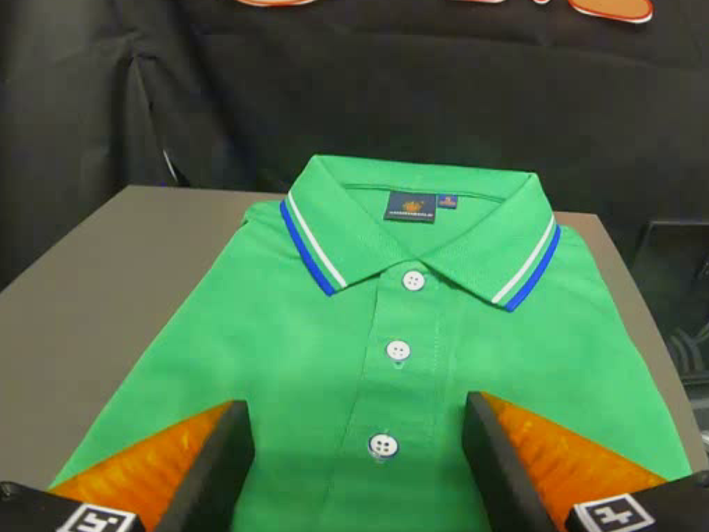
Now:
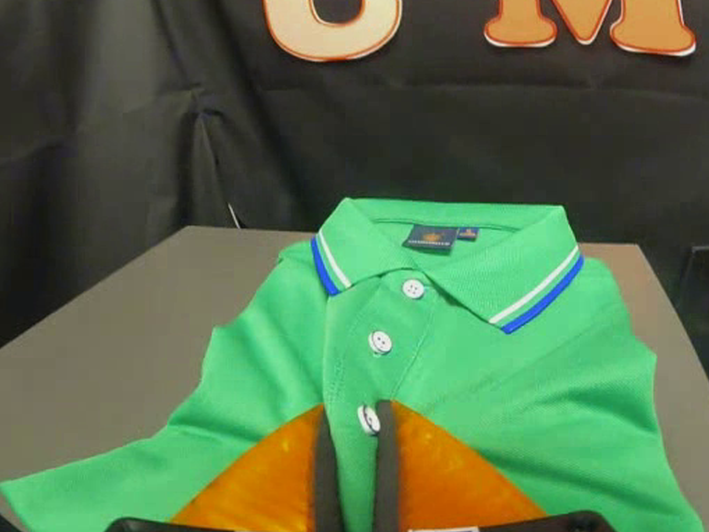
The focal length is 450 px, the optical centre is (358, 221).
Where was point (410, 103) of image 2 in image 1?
[354, 52]
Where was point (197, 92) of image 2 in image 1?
[132, 37]
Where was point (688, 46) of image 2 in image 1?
[645, 15]
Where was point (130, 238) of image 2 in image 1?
[62, 195]
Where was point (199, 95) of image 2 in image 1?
[135, 40]
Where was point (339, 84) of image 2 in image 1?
[281, 29]
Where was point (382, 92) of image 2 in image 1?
[326, 39]
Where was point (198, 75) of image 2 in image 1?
[134, 20]
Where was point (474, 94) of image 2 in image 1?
[422, 45]
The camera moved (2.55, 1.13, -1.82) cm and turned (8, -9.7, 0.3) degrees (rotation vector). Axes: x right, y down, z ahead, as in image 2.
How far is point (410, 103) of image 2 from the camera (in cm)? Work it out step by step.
In image 1: (354, 52)
Lens distortion: too large to triangulate
Depth by eye: about 77.1 cm
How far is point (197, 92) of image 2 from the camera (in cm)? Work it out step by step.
In image 1: (132, 37)
Lens distortion: too large to triangulate
Depth by eye: about 87.8 cm
